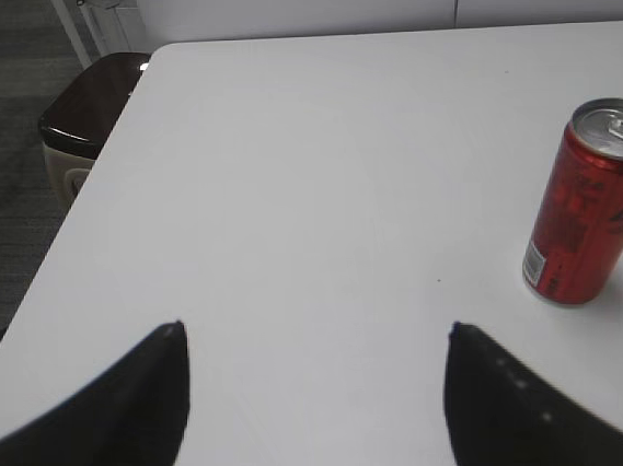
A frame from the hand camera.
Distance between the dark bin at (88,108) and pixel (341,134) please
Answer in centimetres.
Just about 59.0cm.
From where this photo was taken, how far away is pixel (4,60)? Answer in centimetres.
It's roughly 193.8cm from the lens.
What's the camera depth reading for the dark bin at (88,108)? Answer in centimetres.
The depth is 93.0cm.
